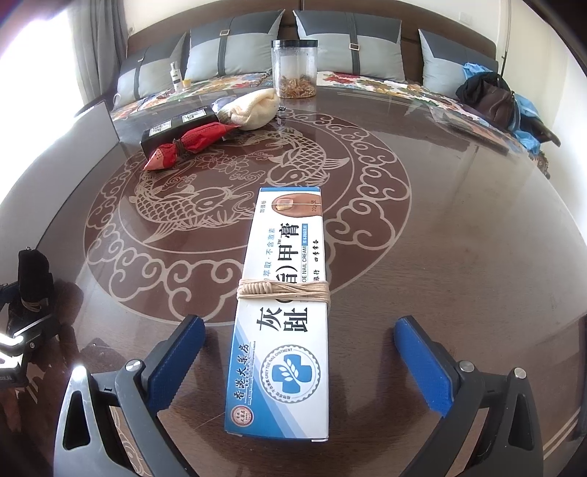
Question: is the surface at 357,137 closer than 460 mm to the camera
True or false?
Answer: true

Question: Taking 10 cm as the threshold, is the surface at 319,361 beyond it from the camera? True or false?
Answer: false

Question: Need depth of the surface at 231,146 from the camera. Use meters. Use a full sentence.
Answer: Looking through the camera, the surface at 231,146 is about 0.232 m away.

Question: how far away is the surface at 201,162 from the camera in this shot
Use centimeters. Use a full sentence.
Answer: The distance between the lens and the surface at 201,162 is 21.5 cm.

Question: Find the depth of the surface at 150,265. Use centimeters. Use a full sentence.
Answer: The depth of the surface at 150,265 is 14.0 cm.

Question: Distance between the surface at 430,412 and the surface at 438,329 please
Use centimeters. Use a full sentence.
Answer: The direct distance between the surface at 430,412 and the surface at 438,329 works out to 5.0 cm.

